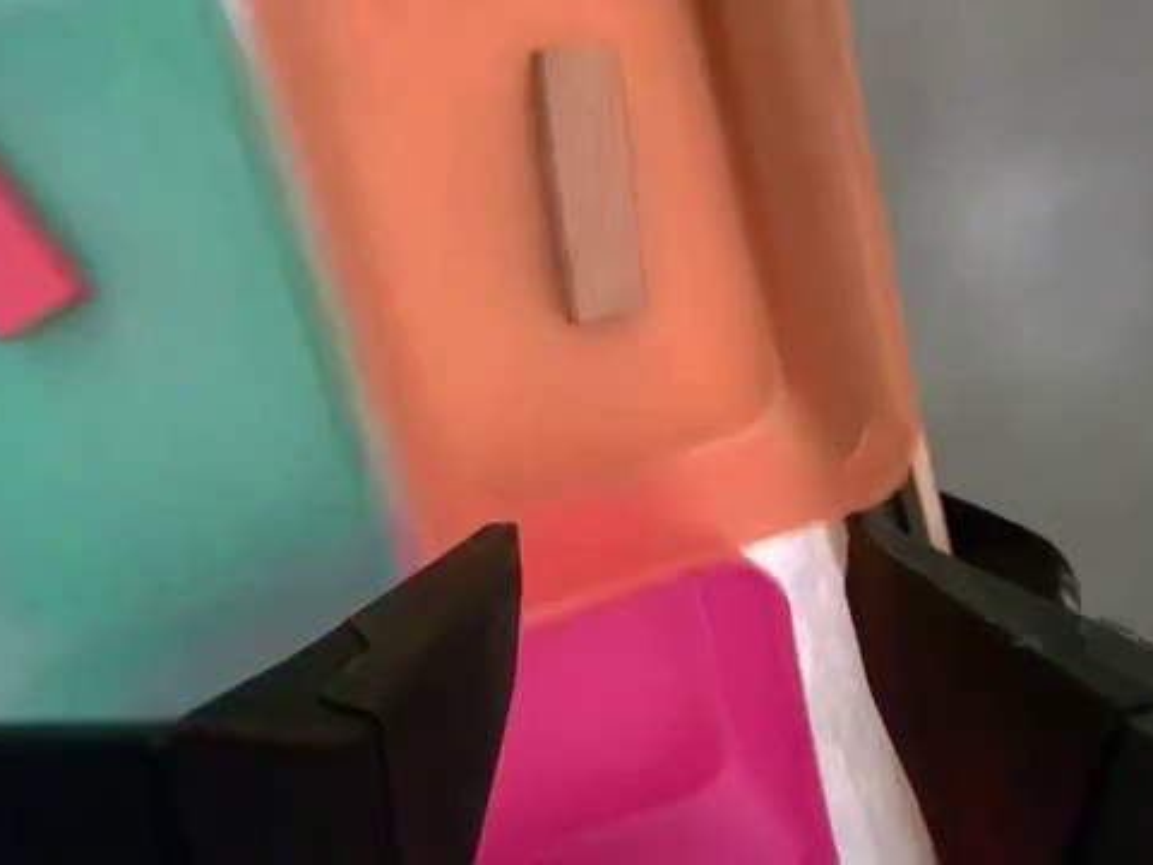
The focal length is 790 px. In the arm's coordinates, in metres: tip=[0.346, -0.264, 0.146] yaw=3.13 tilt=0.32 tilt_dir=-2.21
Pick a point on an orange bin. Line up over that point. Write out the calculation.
Orange bin: at (673, 289)
Spot straight below the gripper: (543, 448)
Error right in the picture ~ 0.041 m
Error up in the picture ~ 0.050 m
Picture right, in the arm's axes = (cos(yaw), sin(yaw)) = (cos(3.13), sin(3.13)) = (-1.000, 0.012)
Picture up, in the arm's axes = (-sin(yaw), cos(yaw)) = (-0.012, -1.000)
Move = error right * picture right + error up * picture up = 0.041 * (-1.000, 0.012) + 0.050 * (-0.012, -1.000) = (-0.042, -0.050) m
New position = tip + move = (0.346, -0.264) + (-0.042, -0.050) = (0.304, -0.314) m
Length of the move = sqrt((-0.042)**2 + (-0.050)**2) = 0.065 m
Lined up already (within 0.02 m)? 0.065 >= 0.02, so no
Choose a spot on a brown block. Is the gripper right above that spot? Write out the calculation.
Brown block: at (594, 183)
Spot straight below the gripper: (543, 448)
Error right in the picture ~ 0.013 m
Error up in the picture ~ 0.079 m
Picture right, in the arm's axes = (cos(yaw), sin(yaw)) = (cos(3.13), sin(3.13)) = (-1.000, 0.012)
Picture up, in the arm's axes = (-sin(yaw), cos(yaw)) = (-0.012, -1.000)
Move = error right * picture right + error up * picture up = 0.013 * (-1.000, 0.012) + 0.079 * (-0.012, -1.000) = (-0.014, -0.079) m
New position = tip + move = (0.346, -0.264) + (-0.014, -0.079) = (0.332, -0.343) m
Length of the move = sqrt((-0.014)**2 + (-0.079)**2) = 0.080 m
Lined up (within 0.02 m)? 0.080 >= 0.02, so no
